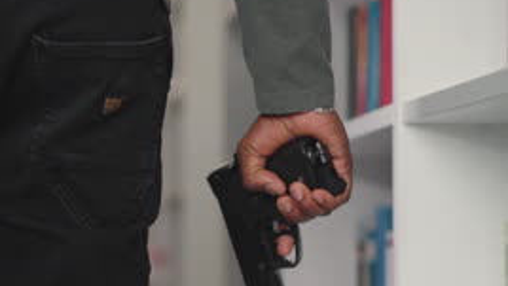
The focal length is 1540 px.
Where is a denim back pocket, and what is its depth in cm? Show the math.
Position in the image: (103, 125)
Endpoints: (97, 42), (108, 226)
Span in the image = sqrt((108 - 97)^2 + (226 - 42)^2) = 184 px
True span: about 16.6 cm
Depth = focal length * true span / span in the image = 1540 * 16.6 / 184 = 138.9 cm
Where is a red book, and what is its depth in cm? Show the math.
Position in the image: (362, 57)
Endpoints: (361, 114), (364, 4)
Span in the image = sqrt((364 - 361)^2 + (114 - 4)^2) = 110 px
True span: about 15.1 cm
Depth = focal length * true span / span in the image = 1540 * 15.1 / 110 = 211.4 cm
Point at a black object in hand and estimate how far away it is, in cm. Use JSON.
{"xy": [268, 220], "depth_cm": 154.3}
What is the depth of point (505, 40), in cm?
166.7
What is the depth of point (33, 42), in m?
1.36
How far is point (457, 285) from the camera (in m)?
1.64
